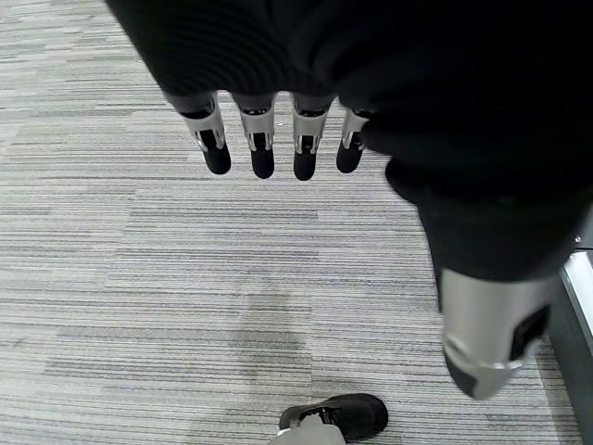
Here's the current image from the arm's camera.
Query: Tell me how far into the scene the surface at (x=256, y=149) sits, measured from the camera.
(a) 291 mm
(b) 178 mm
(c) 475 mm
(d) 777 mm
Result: b
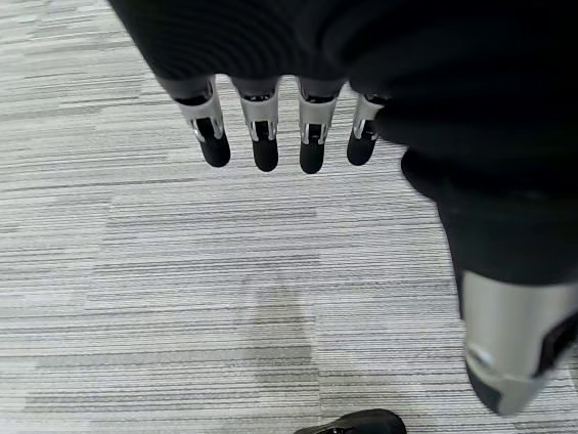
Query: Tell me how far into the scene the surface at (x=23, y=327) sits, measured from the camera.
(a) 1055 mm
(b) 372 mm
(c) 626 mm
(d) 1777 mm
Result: c
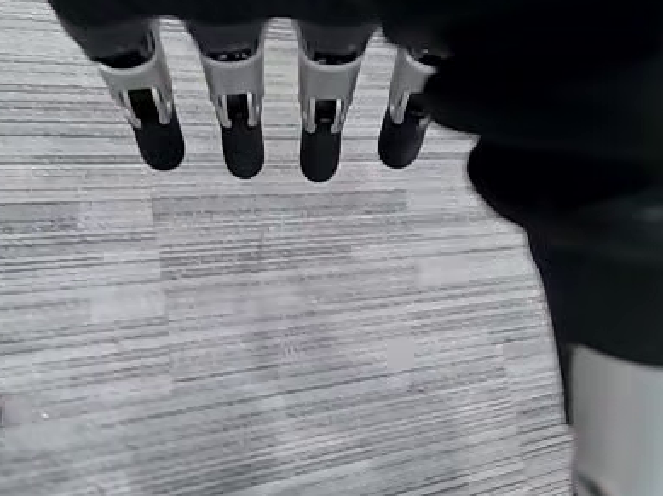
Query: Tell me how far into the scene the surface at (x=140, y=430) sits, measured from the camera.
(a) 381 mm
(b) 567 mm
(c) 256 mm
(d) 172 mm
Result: b
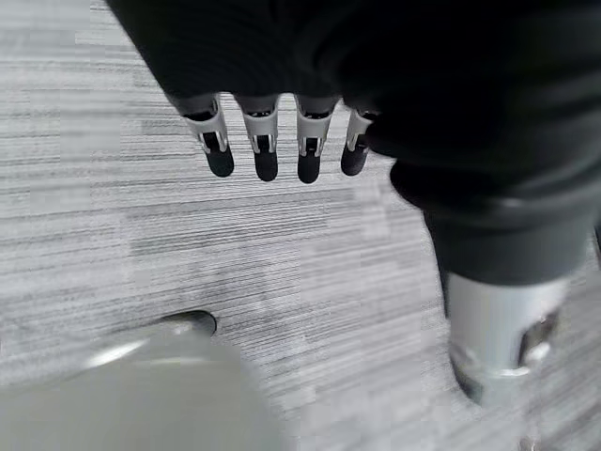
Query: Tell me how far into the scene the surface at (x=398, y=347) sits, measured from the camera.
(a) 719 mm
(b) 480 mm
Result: a
